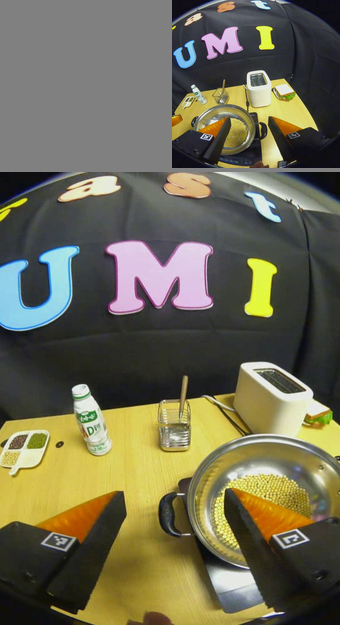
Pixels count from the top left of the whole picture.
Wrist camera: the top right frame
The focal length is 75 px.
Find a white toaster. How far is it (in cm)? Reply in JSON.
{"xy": [259, 88], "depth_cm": 36.3}
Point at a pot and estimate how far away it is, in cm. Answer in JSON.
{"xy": [220, 112], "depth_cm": 32.5}
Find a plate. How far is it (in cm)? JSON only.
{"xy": [276, 95], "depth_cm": 48.9}
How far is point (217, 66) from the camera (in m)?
0.716
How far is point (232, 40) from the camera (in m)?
0.585
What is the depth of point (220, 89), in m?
0.632
